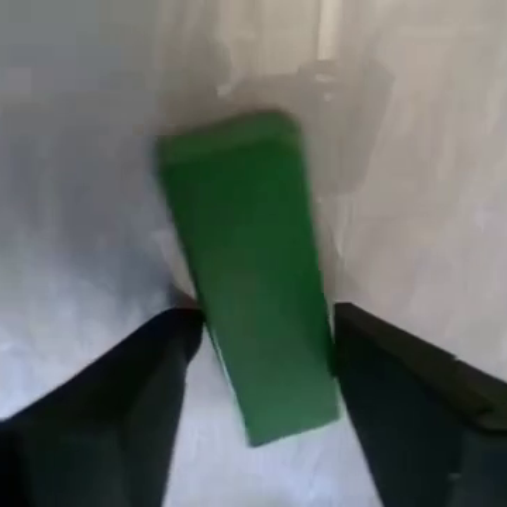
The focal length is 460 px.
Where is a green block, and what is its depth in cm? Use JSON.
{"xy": [234, 185], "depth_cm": 7.9}
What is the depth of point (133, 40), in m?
0.076
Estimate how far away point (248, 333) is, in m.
0.094
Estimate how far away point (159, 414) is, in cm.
7.7
